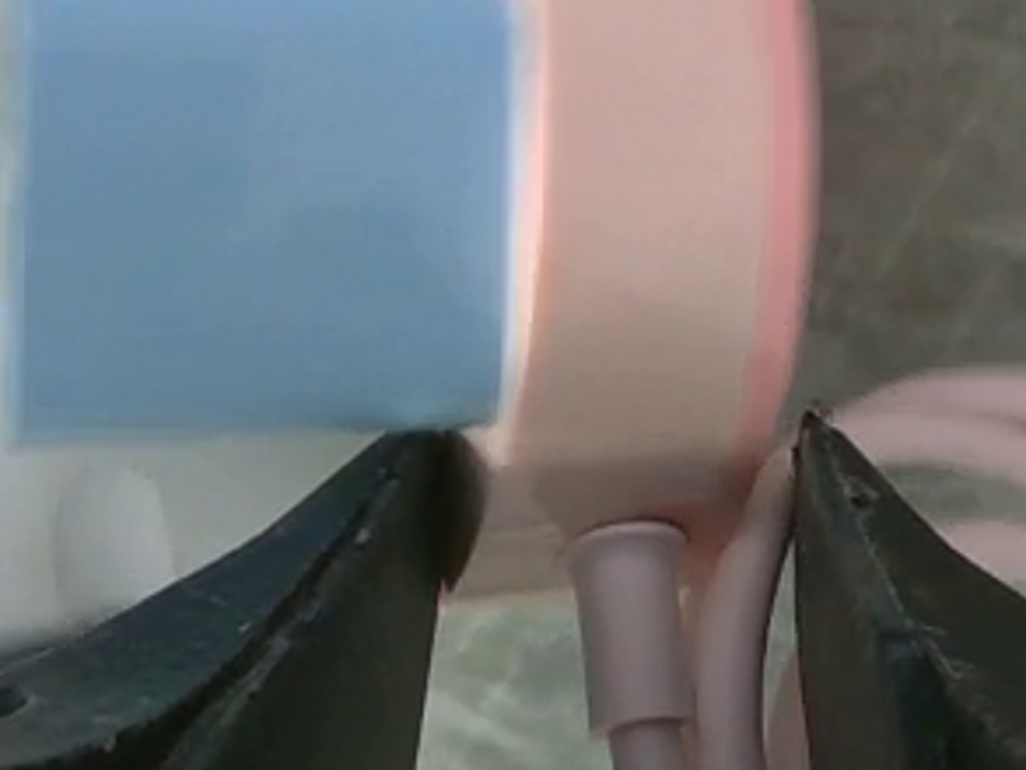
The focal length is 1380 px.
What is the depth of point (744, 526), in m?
0.144
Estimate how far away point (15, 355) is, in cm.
11.9
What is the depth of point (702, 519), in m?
0.143
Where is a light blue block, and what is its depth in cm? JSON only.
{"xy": [264, 155], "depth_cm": 12.4}
